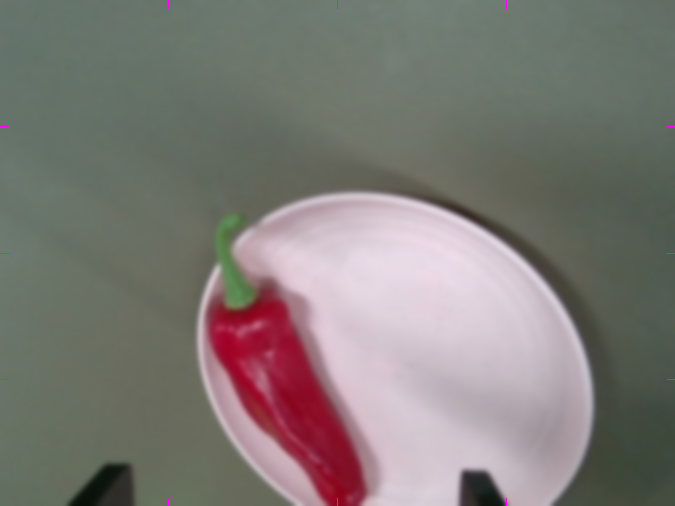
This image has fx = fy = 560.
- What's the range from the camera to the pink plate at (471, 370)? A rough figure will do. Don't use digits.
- Twenty-seven centimetres
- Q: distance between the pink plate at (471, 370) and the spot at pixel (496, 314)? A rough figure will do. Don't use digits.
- Three centimetres
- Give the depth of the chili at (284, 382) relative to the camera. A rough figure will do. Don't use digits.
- Twenty-eight centimetres
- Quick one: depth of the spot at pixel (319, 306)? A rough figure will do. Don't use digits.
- Twenty-nine centimetres
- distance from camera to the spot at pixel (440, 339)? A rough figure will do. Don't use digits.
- Twenty-seven centimetres
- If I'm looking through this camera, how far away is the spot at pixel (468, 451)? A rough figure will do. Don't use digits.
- Twenty-eight centimetres
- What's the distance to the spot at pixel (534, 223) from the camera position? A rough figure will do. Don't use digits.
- Twenty-four centimetres
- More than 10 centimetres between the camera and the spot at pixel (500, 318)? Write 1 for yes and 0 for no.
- 1
